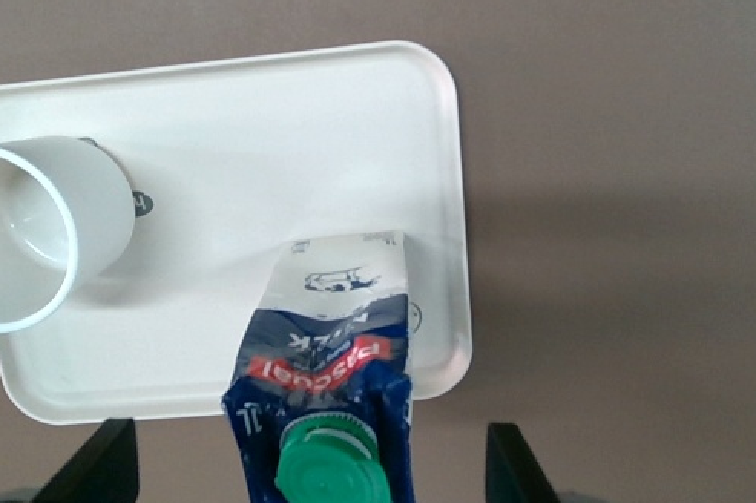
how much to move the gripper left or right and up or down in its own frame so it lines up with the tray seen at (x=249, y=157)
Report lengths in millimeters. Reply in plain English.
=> In the gripper frame, pointing the fingers straight at the tray seen at (x=249, y=157) calls for a shift of 52mm to the left and 75mm up.
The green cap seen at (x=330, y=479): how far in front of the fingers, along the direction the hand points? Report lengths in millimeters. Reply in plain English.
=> For the fingertips to be even with the green cap seen at (x=330, y=479), the arm must advance 10mm.
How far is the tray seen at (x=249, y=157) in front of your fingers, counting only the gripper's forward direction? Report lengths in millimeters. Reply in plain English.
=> Only counting the approach direction, the tray seen at (x=249, y=157) is forward of the fingertip plane by 205mm.
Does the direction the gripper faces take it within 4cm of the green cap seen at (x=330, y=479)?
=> yep
